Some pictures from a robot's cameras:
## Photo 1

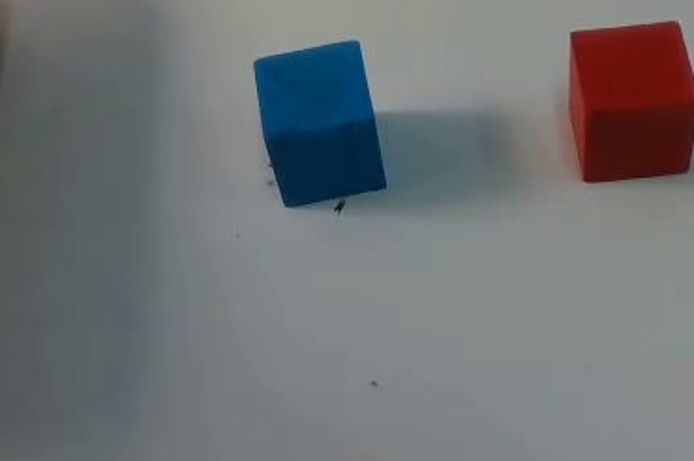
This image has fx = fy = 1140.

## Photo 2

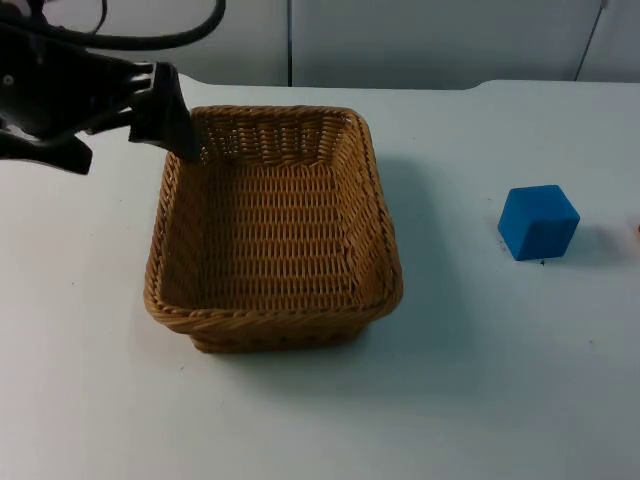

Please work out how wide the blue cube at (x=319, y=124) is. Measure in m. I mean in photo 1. 0.048 m.
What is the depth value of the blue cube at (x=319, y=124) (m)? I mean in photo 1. 0.486 m.
